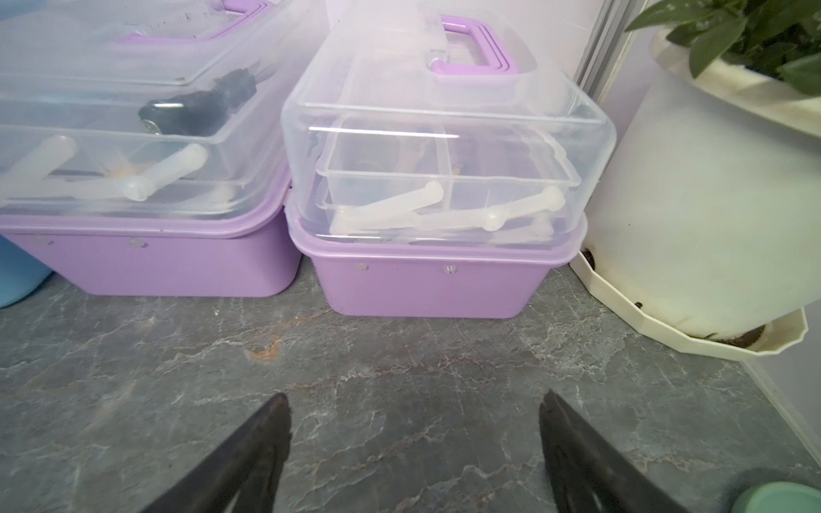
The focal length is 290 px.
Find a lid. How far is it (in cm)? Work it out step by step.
Pixel: (446, 140)
Edges: (282, 117), (614, 128)
Apparent size = √((614 - 282)² + (128 - 117)²) = 332 px
Physical size ≈ 14.1 cm
Depth = focal length × physical size / apparent size = 290 × 14.1 / 332 = 12.3 cm
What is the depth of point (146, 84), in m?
0.136
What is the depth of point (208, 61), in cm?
14.7
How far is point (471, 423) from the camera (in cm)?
16.1
